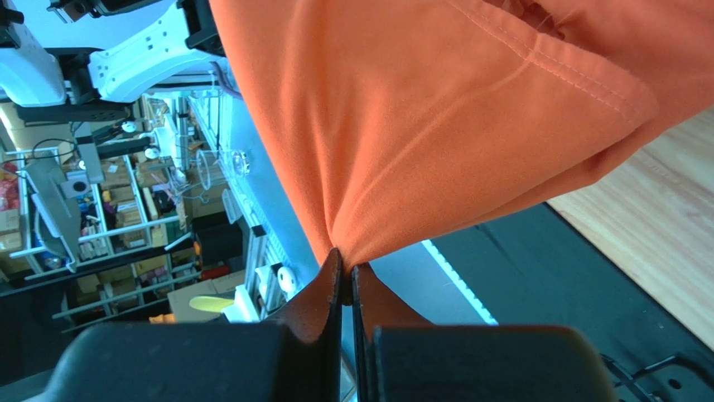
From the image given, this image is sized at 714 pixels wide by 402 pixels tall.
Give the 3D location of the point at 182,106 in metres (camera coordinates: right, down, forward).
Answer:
(-0.613, -0.336, 1.287)

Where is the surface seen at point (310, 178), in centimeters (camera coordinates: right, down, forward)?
(-1.9, -1.0, 15.9)

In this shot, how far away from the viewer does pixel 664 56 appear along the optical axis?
18.3 centimetres

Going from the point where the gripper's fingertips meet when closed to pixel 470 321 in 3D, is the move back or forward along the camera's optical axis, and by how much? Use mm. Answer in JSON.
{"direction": "back", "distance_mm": 117}

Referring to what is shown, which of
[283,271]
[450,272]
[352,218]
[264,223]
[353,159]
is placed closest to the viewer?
[352,218]

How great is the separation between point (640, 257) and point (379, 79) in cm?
20.2

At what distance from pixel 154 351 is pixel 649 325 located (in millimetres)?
297

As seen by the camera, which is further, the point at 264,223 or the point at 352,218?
the point at 264,223

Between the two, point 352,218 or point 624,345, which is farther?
point 624,345

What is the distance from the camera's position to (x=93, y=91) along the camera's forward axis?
19.43 inches

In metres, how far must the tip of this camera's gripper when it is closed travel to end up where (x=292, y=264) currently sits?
0.624

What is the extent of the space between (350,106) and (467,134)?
5.5 cm

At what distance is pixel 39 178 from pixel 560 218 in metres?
0.911

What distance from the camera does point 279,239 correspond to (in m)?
0.777

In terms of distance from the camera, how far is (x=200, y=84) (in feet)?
2.588

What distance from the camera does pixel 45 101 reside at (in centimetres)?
45.3

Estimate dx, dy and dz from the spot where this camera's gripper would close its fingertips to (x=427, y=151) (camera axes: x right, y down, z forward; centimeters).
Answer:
(3.2, -3.8, 0.1)

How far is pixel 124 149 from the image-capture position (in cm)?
130.7

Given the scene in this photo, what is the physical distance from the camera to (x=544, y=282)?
0.283 m

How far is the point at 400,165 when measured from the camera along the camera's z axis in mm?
147

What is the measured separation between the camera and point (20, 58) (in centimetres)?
35.8

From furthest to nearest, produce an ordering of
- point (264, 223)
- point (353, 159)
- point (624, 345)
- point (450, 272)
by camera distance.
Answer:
1. point (264, 223)
2. point (450, 272)
3. point (624, 345)
4. point (353, 159)

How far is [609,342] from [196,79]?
32.38 inches

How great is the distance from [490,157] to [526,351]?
0.430ft

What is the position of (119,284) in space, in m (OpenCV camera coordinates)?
(-2.677, 0.969, 4.088)

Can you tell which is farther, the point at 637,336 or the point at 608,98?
the point at 637,336

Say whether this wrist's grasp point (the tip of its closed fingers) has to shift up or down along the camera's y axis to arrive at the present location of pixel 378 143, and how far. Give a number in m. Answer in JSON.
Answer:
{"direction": "up", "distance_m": 0.041}
